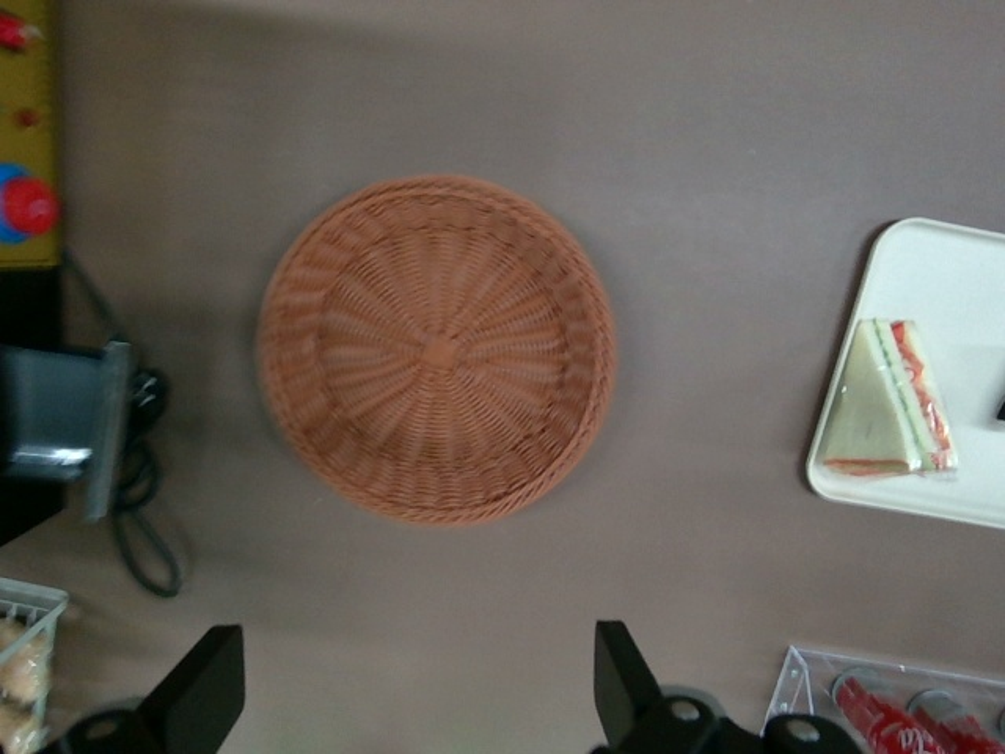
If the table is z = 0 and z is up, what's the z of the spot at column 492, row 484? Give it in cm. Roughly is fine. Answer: Its height is 3 centimeters.
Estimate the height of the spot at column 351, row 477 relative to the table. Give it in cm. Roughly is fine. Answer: It's 4 centimeters up.
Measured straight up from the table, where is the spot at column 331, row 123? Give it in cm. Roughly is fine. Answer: It's 0 centimeters up.
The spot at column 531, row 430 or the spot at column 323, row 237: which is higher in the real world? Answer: It's the spot at column 323, row 237.
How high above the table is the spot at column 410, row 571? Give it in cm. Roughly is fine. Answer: Its height is 0 centimeters.
